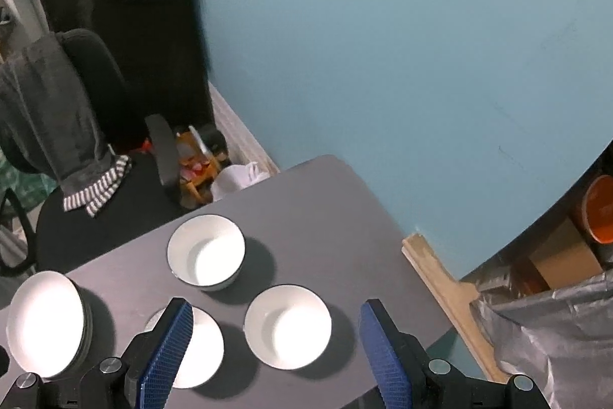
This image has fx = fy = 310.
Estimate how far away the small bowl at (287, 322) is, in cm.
38.1
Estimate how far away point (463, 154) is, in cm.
30.3
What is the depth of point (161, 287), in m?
0.443
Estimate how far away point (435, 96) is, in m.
0.300
